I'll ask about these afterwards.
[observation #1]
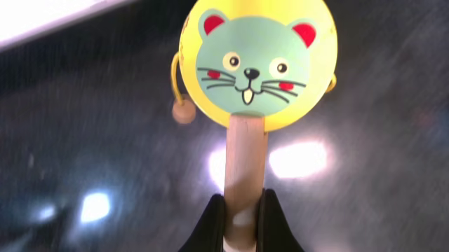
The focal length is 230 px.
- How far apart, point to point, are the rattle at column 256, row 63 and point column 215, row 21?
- 2.1cm
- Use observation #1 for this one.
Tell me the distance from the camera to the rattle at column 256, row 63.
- 8.0cm
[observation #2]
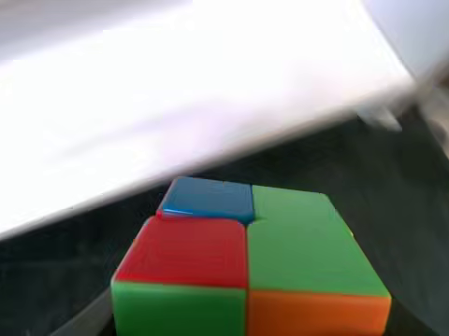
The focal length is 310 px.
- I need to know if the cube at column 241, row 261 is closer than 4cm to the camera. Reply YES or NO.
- NO
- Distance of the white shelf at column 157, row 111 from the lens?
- 26.9cm
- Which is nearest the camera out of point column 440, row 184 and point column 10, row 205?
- Point column 10, row 205
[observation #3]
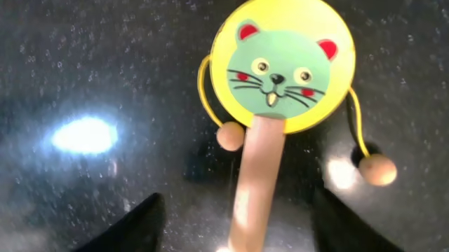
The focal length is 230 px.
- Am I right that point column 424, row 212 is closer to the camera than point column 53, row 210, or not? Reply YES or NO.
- YES
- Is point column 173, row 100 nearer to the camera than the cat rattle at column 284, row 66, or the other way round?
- The cat rattle at column 284, row 66
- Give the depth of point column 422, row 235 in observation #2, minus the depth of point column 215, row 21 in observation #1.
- 20.8cm
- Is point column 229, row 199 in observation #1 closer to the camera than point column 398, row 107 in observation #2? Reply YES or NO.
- YES
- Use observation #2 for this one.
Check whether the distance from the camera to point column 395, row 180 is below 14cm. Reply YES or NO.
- NO
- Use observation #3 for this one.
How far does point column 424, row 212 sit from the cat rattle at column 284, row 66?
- 8.9cm
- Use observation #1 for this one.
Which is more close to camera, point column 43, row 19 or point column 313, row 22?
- Point column 313, row 22
